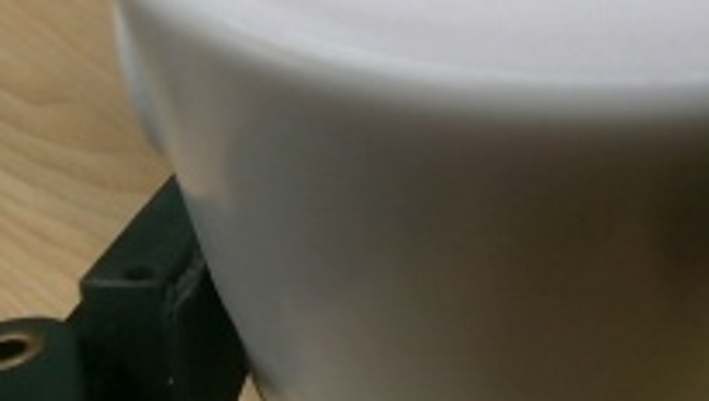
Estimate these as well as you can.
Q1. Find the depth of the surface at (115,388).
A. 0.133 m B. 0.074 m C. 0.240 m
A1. B. 0.074 m

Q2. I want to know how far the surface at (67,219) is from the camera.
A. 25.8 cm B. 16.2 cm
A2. A. 25.8 cm

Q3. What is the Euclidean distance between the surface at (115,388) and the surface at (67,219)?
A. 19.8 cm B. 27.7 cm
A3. A. 19.8 cm

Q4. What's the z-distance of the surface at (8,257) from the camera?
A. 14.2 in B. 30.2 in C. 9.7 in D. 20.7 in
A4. C. 9.7 in

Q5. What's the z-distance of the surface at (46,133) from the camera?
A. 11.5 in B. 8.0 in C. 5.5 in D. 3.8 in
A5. A. 11.5 in

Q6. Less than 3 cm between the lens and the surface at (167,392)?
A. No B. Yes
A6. A. No

